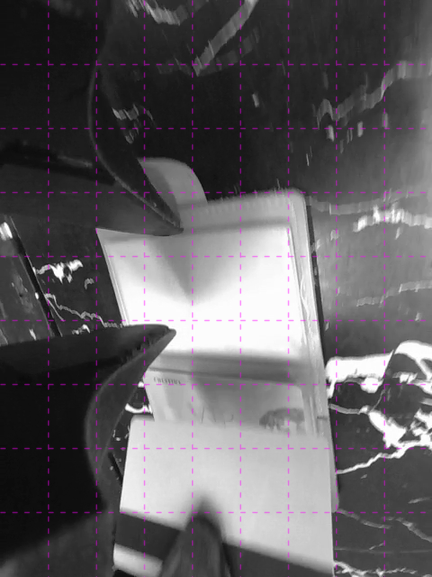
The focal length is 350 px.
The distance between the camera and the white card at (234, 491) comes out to 12.0 cm.
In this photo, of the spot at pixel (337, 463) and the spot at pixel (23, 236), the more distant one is the spot at pixel (23, 236).
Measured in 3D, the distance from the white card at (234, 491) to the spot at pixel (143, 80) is 15.9 cm.
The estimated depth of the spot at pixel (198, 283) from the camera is 15.6 cm.
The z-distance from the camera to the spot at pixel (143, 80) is 14.2 cm.
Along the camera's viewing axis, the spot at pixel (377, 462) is 16.1 cm out.
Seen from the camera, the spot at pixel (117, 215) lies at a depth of 11.5 cm.
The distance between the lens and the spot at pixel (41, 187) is 8.4 cm.
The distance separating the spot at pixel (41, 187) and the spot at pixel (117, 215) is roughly 3.3 cm.
